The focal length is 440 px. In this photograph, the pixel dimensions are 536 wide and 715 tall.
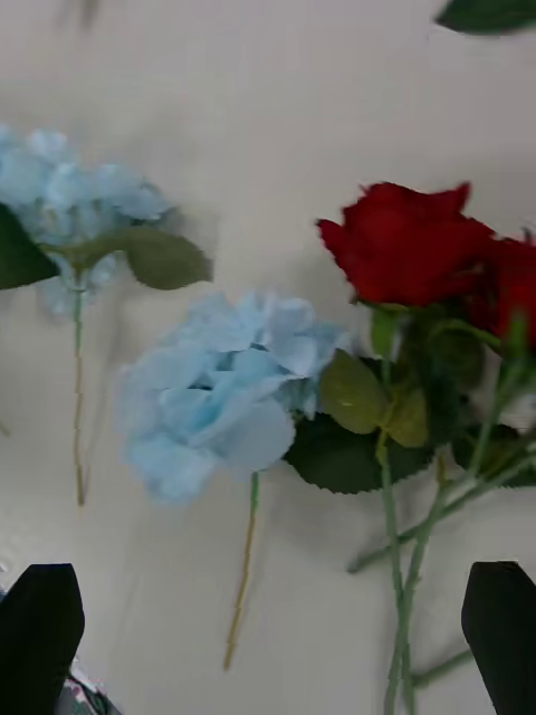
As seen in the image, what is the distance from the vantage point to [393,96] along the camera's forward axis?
0.28 metres

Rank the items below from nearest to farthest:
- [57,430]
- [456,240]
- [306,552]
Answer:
[456,240]
[306,552]
[57,430]

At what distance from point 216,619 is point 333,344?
0.25 m

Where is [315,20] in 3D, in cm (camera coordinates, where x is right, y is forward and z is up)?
(3.7, 30.3, 23.6)

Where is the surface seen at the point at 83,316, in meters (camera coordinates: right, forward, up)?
(-0.174, 0.426, 0.041)

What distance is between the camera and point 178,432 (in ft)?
0.74

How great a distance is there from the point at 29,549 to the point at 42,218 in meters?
0.35

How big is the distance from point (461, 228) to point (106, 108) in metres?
0.36

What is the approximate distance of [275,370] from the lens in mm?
230

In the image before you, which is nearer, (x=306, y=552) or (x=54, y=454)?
(x=306, y=552)

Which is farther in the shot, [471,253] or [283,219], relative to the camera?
[283,219]

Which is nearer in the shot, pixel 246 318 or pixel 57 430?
pixel 246 318

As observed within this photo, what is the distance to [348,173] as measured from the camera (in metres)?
0.29

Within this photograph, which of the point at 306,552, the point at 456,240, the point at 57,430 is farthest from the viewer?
the point at 57,430

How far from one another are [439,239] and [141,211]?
241 millimetres

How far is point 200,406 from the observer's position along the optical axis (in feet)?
0.74

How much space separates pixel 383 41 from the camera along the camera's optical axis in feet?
0.92

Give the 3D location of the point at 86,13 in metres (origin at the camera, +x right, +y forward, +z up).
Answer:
(-0.172, 0.424, 0.338)

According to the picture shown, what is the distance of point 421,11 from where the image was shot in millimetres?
267

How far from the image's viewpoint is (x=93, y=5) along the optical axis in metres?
0.42

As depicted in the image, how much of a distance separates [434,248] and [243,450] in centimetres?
13.3

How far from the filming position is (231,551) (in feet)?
1.11

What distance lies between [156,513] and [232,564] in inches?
3.26
